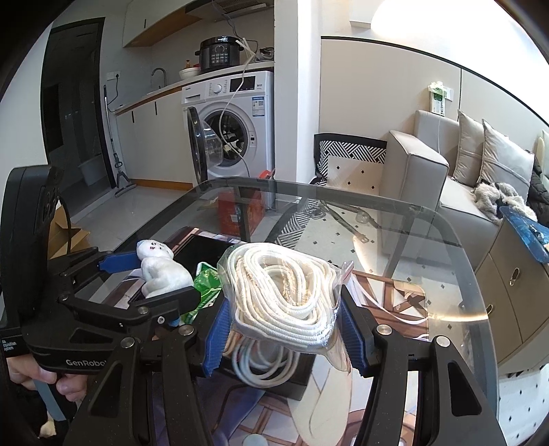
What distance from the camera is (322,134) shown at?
1391mm

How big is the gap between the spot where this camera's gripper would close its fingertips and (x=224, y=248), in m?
0.128

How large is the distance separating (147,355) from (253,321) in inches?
2.08

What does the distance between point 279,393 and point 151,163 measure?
2032 mm

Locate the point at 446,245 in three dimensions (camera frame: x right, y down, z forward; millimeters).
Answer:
(332, 17, 341)

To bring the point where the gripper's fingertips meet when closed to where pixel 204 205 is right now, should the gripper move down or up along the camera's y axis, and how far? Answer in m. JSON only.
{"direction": "up", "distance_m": 0.113}

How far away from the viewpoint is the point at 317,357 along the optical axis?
190 millimetres

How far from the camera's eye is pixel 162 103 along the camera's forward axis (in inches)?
45.27

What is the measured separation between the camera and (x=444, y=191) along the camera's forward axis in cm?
78.1

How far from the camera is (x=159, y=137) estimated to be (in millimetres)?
1359

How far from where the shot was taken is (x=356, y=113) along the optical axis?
1.243m

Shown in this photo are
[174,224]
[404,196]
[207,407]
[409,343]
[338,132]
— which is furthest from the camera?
[338,132]

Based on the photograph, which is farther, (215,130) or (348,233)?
(215,130)

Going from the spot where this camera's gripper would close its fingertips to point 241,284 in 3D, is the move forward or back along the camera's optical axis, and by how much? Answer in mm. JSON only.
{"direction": "back", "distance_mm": 21}

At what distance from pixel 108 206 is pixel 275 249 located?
222.6 cm

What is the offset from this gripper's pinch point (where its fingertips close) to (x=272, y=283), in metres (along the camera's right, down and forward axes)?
(-0.008, -0.012, -0.020)

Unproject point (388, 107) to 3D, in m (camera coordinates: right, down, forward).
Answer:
(0.712, -0.897, 1.120)

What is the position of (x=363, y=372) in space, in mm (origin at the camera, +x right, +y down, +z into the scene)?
(29, 50, 63)

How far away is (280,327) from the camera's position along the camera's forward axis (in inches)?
3.67

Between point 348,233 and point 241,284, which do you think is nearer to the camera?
point 241,284

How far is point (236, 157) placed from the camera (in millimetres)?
1148

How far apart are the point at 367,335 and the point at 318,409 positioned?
0.463ft

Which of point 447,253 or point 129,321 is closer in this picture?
point 129,321

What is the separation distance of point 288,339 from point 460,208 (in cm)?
97.5

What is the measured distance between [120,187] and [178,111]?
3.900 ft

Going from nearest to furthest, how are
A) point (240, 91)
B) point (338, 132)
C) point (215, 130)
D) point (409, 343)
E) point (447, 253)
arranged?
point (409, 343) → point (447, 253) → point (240, 91) → point (215, 130) → point (338, 132)

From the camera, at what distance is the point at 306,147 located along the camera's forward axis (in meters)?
1.217
